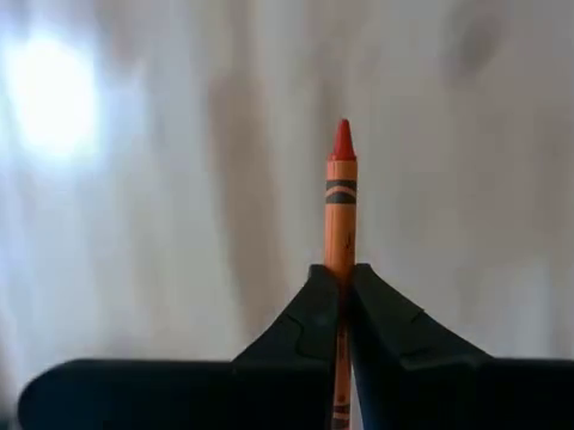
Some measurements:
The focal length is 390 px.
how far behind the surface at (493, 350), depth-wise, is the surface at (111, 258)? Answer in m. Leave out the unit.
0.106

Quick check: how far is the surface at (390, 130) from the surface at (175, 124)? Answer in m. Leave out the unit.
0.137

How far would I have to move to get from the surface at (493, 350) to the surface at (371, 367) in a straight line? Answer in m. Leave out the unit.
0.153

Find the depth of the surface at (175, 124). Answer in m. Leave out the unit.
0.251

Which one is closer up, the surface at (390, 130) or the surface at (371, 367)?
surface at (371, 367)

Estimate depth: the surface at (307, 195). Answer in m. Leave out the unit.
0.220

